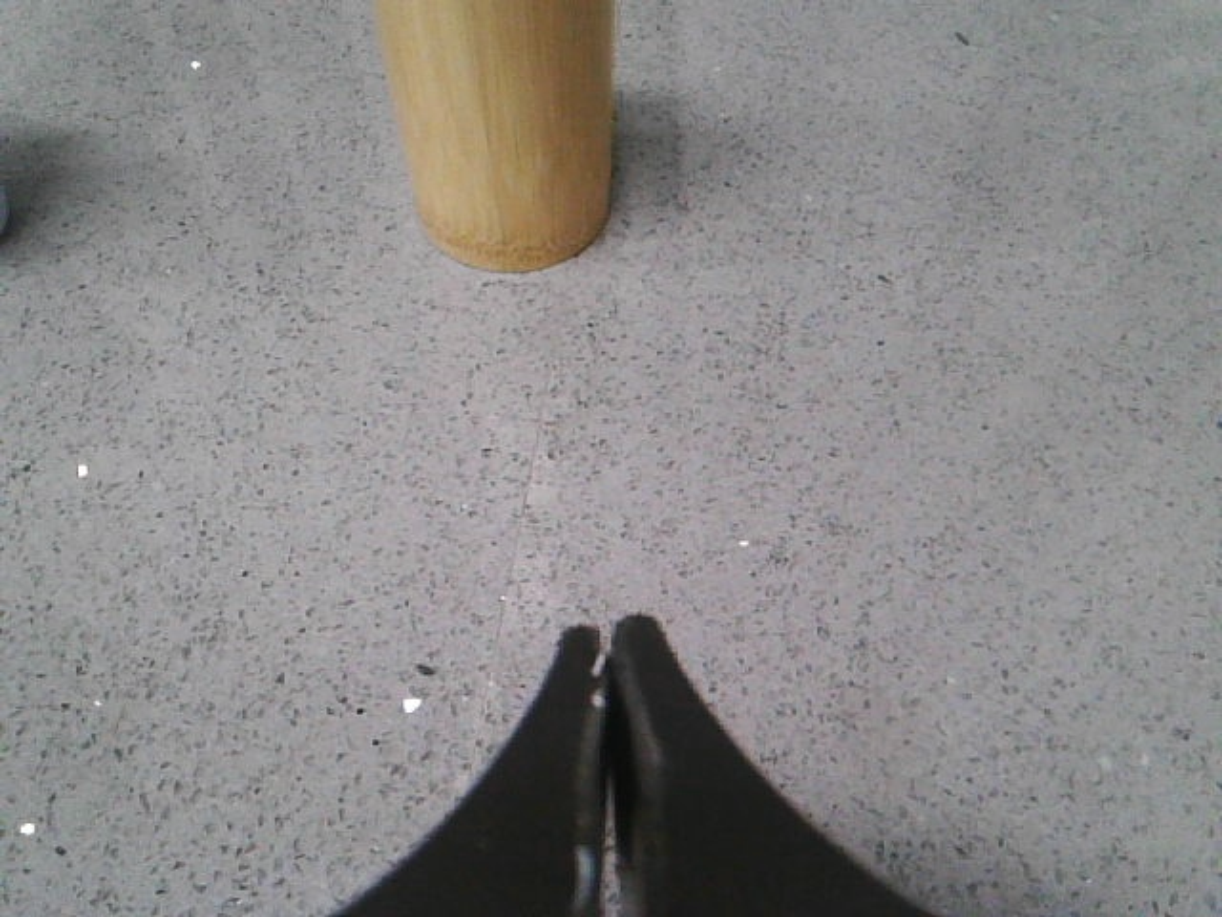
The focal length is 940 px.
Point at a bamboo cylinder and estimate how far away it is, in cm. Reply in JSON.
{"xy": [499, 81], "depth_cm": 30.2}
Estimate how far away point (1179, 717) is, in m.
0.269
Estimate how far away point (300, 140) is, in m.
0.411
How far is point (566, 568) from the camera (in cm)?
29.4
